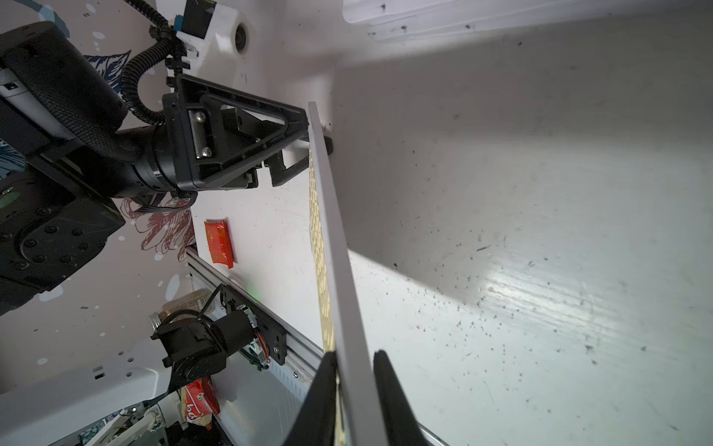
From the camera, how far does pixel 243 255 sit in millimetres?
462

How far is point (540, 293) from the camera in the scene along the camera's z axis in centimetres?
18.6

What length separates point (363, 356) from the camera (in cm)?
7.4

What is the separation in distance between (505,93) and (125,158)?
11.13 inches

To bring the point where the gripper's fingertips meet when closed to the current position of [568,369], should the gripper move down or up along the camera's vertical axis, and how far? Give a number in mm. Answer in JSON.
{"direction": "down", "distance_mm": 52}

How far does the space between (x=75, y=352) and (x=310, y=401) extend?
775 mm

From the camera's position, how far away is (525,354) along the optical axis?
0.201 m

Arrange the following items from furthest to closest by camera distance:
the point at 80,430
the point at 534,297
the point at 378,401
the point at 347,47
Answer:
the point at 80,430
the point at 347,47
the point at 534,297
the point at 378,401

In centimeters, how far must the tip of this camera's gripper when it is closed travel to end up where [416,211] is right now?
15.4

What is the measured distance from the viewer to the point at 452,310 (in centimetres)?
22.5

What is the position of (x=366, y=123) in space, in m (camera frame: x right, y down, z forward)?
(0.011, -0.086, 0.239)

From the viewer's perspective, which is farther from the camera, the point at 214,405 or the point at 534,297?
the point at 214,405

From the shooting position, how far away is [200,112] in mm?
160

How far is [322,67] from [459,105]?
0.480ft

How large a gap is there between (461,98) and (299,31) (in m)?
0.190

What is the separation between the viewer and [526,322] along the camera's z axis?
0.641 ft

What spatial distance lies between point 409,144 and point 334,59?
4.41 inches

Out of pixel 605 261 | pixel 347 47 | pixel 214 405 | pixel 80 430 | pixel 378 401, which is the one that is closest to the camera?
pixel 378 401

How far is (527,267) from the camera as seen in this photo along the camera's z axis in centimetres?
18.6

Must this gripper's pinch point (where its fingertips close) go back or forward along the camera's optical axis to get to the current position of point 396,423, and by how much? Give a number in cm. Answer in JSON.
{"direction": "back", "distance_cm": 3.3}

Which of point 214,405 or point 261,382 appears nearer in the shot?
point 261,382

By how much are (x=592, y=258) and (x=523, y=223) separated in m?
0.043

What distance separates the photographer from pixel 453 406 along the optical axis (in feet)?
0.806

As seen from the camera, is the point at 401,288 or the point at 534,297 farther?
the point at 401,288

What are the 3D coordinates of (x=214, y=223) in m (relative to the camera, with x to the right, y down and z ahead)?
(-0.276, 0.006, 0.493)

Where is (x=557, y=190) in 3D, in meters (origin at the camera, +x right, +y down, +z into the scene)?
(0.133, -0.018, 0.164)

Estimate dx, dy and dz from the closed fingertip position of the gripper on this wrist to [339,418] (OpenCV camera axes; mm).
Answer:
(-5, 5, -19)
